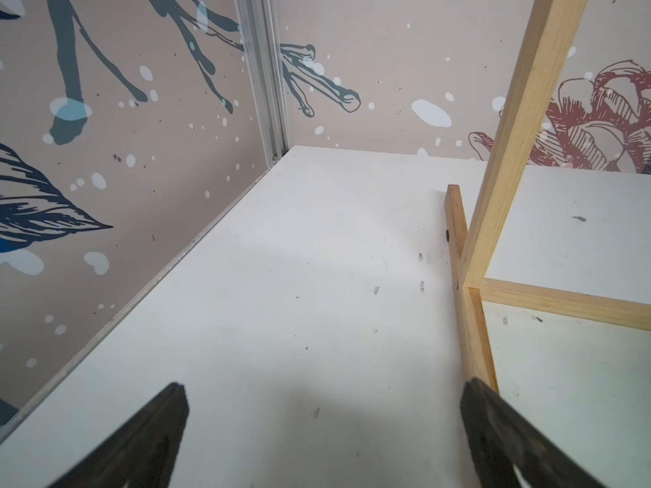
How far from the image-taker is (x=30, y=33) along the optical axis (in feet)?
0.651

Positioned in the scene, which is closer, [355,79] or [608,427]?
[608,427]

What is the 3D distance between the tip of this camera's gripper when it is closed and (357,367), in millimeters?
107

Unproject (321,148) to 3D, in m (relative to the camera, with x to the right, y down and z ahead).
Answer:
(-0.008, -0.156, 0.474)

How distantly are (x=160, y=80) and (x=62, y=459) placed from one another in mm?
327

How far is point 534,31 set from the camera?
0.404 feet

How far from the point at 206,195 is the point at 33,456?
29.8 cm

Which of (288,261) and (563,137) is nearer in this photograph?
(288,261)

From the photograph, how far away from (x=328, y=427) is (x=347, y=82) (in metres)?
0.446

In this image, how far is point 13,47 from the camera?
0.191 metres

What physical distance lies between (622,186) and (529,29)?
335 mm

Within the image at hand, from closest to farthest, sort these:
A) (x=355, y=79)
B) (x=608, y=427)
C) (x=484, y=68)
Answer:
(x=608, y=427) < (x=484, y=68) < (x=355, y=79)

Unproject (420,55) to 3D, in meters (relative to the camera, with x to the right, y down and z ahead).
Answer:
(0.137, -0.255, 0.393)

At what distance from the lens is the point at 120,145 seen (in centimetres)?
27.3

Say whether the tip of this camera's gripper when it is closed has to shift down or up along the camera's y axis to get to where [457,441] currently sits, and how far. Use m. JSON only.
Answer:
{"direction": "down", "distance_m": 0.057}

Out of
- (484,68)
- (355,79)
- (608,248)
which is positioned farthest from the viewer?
(355,79)

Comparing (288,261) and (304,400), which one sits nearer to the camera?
(304,400)

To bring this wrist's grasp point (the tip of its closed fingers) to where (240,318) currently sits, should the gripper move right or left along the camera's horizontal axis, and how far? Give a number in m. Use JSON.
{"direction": "left", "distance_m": 0.070}

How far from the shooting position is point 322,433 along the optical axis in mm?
167

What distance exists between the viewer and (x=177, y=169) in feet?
1.121

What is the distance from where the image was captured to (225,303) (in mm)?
243

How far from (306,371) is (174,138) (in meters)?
0.300

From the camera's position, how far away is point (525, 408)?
0.563ft

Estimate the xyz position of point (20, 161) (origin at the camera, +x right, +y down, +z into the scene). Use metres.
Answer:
(-0.238, -0.060, 0.206)

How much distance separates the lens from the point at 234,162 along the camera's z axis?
1.452ft

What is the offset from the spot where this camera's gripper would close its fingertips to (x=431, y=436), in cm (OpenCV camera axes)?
(6.4, 5.6, 6.7)

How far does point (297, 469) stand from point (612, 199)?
0.413 metres
